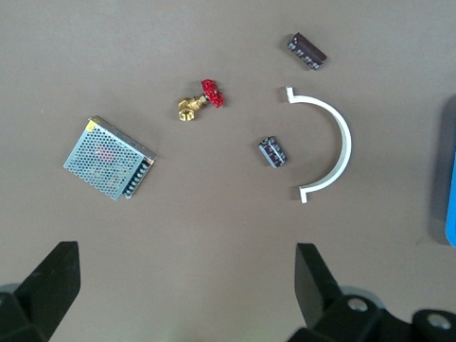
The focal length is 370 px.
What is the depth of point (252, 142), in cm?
63.3
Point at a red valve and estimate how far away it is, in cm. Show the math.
Position in the image: (214, 96)
Opposite edges: (204, 79), (220, 106)
Size in the image = √((220 − 204)² + (106 − 79)²) = 31 px
True size ≈ 5.0 cm
Distance = focal length × true size / size in the image = 370 × 5.0 / 31 = 59.7 cm
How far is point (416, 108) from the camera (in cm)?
60.4
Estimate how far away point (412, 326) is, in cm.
9.9
